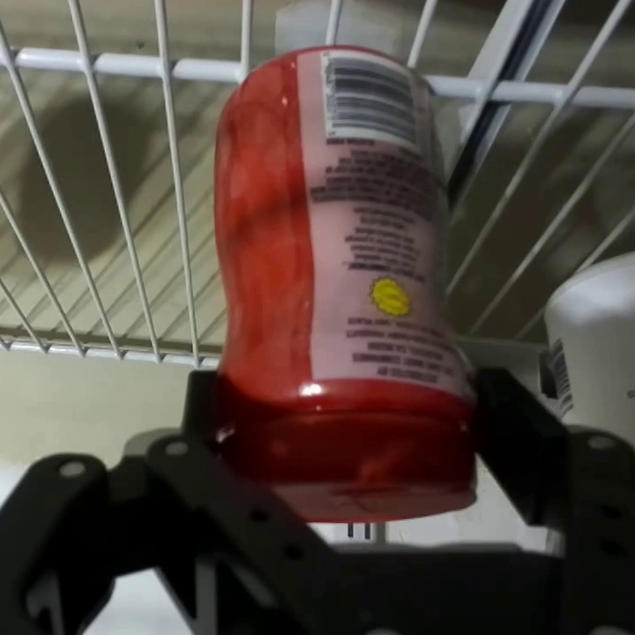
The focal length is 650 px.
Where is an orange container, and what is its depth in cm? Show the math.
Pixel: (267, 238)
Opposite edges: (223, 286), (441, 283)
Apparent size = √((441 - 223)² + (286 - 283)²) = 218 px
Physical size ≈ 5.5 cm
Distance = focal length · physical size / apparent size = 650 · 5.5 / 218 = 16.4 cm
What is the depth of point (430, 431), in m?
0.138
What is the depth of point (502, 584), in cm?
8.8
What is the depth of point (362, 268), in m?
0.151
